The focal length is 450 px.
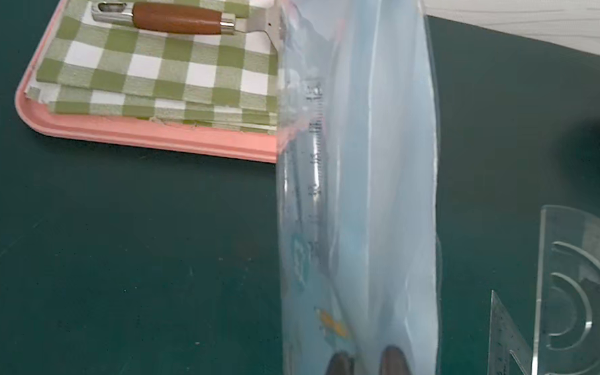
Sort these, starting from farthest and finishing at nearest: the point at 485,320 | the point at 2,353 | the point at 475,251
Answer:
the point at 475,251
the point at 485,320
the point at 2,353

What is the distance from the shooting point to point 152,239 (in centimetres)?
35.4

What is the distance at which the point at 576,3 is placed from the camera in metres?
0.496

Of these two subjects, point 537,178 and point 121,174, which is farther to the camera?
point 537,178

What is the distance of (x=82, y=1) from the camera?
0.423 meters

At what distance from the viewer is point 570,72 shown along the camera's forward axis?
513 millimetres

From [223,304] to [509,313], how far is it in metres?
0.228

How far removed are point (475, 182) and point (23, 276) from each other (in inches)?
14.33

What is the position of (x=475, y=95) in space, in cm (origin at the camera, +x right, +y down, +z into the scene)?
(19.4, -9.5, 47.0)

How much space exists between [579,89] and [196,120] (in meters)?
0.444

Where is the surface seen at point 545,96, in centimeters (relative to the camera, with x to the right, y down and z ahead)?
(28.6, -9.9, 48.6)

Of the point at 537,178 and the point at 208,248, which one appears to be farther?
the point at 537,178

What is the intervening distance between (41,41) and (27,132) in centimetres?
7.5

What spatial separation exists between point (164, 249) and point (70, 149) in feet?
0.349

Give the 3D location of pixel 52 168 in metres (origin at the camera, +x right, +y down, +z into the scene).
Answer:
(-0.182, -0.016, 0.366)

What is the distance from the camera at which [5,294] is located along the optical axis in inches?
12.84

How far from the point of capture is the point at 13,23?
0.416 m

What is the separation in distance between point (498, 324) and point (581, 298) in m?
0.091

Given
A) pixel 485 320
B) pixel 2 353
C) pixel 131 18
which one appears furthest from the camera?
pixel 131 18

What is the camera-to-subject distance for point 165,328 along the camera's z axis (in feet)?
1.082

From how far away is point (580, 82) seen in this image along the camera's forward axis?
1.671ft

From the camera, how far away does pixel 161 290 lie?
340 millimetres

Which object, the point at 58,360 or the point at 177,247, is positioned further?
the point at 177,247
